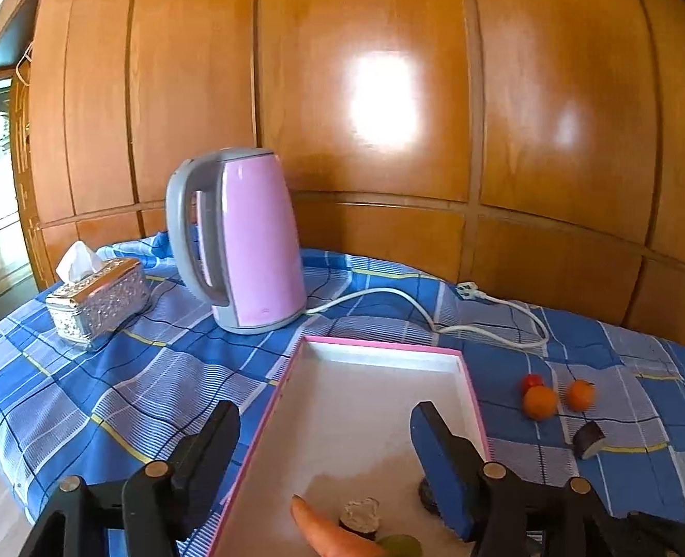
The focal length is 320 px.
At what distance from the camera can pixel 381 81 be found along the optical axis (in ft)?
1.457

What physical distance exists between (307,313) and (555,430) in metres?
0.358

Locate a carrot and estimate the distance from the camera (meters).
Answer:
(340, 545), 0.131 meters

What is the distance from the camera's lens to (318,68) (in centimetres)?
45.8

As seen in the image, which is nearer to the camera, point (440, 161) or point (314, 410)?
point (314, 410)

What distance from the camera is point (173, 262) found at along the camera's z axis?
654mm

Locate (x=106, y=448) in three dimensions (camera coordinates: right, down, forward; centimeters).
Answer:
(-22.4, 15.2, 20.6)

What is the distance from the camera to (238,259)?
14.44 inches

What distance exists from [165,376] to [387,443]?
0.262 meters

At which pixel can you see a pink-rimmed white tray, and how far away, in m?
(368, 375), 0.331 m

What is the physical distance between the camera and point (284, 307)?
41.4 cm

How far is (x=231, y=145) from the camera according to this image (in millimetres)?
553

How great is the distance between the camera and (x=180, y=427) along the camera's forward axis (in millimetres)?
247

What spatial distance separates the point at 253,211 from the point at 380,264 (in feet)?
0.854

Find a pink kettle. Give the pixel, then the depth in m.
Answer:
(238, 240), 0.359 m

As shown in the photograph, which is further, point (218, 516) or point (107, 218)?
point (107, 218)

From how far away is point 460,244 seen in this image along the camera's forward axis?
51.5cm

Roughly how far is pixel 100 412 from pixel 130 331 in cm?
20.1

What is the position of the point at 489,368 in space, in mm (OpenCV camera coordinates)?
(177, 102, 338)

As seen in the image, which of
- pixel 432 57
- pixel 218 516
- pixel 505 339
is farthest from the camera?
pixel 432 57

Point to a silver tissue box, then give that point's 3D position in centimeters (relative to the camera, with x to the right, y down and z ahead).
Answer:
(96,299), at (-36.4, 1.9, 36.9)
